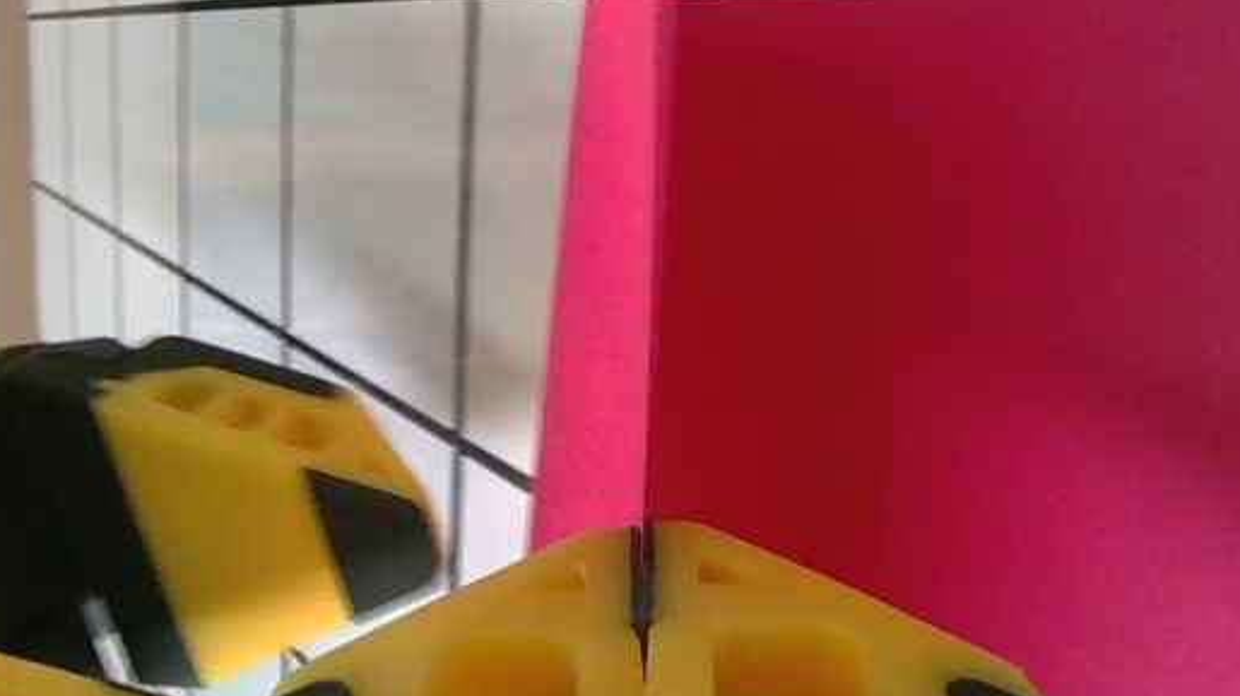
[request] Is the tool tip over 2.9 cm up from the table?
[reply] yes
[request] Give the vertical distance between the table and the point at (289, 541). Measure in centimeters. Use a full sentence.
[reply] Relative to the table, the height of the point at (289, 541) is 5 cm.
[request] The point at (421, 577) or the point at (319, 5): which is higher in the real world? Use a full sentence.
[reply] Of the point at (421, 577) and the point at (319, 5), the point at (421, 577) is higher.
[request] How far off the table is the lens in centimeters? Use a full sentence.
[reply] The lens's height over the table is 11 cm.
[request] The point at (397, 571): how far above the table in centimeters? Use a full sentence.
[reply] The point at (397, 571) is 4 cm above the table.
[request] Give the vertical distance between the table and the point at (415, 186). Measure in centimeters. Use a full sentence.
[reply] Relative to the table, the height of the point at (415, 186) is 0 cm.
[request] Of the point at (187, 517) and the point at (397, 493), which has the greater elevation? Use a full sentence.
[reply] The one that's higher is the point at (187, 517).
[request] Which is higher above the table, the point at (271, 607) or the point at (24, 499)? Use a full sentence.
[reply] The one that's higher is the point at (24, 499).
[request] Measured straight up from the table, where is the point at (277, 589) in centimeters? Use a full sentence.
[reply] The point at (277, 589) is 5 cm above the table.
